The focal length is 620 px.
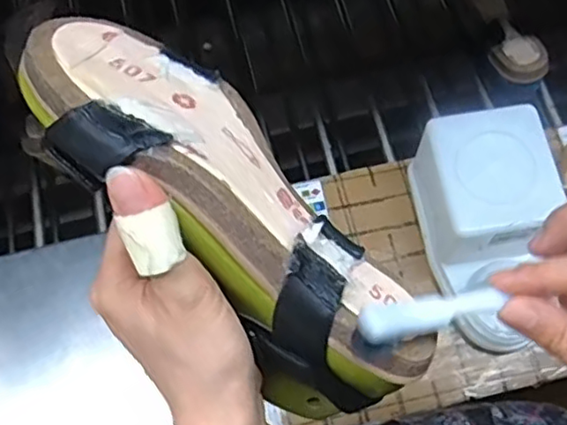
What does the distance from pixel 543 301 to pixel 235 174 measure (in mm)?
137

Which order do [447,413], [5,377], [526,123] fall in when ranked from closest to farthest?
[447,413]
[526,123]
[5,377]

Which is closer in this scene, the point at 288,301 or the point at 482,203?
the point at 288,301

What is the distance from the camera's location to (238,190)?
25.4 cm

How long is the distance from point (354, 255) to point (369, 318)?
0.063 meters

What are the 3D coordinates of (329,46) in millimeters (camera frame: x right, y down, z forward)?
(84, -304, 1135)

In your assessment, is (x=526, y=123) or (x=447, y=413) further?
(x=526, y=123)

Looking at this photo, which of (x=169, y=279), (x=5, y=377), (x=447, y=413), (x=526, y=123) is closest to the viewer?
(x=169, y=279)

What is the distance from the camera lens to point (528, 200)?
49.1 centimetres

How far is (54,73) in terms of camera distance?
10.11 inches

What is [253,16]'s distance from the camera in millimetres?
1093

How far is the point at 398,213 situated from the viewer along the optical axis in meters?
0.604

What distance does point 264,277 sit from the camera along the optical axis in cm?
25.5

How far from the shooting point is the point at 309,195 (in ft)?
2.028

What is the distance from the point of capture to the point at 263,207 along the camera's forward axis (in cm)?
26.0

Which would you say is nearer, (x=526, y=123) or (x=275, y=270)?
(x=275, y=270)

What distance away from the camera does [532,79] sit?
656 mm

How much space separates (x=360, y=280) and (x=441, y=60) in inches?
31.75

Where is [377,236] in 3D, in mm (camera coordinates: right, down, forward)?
(91, 23, 595)

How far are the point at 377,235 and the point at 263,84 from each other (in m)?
0.606

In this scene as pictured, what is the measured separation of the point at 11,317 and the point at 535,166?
500 mm

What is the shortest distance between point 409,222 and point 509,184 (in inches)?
4.81

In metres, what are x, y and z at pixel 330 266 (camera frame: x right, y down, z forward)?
(0.020, 0.023, 0.269)
